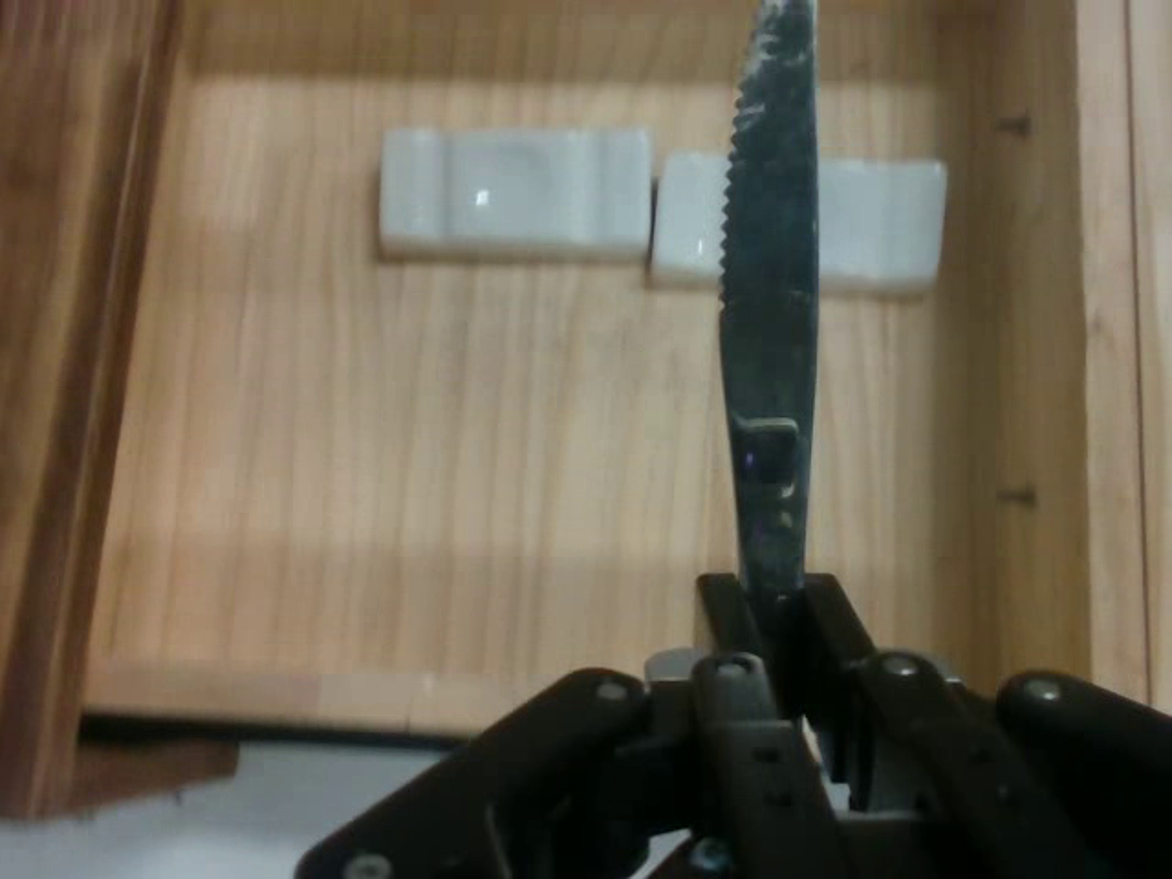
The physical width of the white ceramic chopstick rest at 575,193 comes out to 4.9 cm.
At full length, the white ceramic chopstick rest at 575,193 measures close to 10.6 cm.
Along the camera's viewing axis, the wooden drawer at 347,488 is 43.2 cm out.
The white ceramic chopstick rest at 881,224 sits 41.7 cm from the camera.
